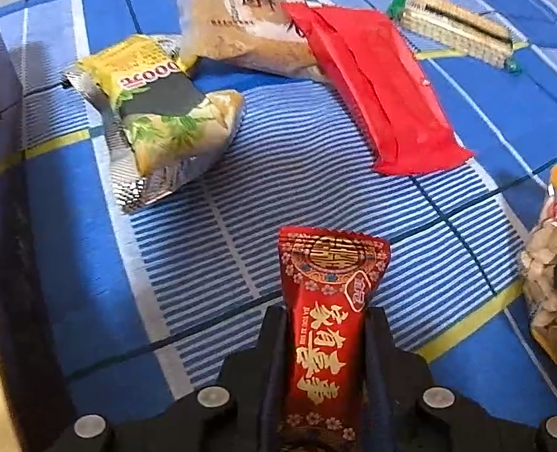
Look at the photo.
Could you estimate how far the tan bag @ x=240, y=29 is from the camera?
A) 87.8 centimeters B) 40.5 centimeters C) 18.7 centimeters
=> C)
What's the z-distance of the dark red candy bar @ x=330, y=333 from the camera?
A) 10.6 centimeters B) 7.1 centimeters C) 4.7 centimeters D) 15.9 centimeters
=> A)
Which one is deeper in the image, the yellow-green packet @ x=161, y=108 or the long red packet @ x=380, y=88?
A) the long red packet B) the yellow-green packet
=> A)
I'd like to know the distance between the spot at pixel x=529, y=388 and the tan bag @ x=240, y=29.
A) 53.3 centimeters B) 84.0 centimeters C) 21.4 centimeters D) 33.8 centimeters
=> C)
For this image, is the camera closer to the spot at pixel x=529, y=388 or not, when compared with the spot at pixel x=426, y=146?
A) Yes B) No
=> A)
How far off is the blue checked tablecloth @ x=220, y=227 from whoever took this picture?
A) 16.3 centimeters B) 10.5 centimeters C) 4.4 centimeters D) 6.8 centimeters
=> A)
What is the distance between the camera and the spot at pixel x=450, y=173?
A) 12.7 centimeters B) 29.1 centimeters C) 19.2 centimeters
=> C)
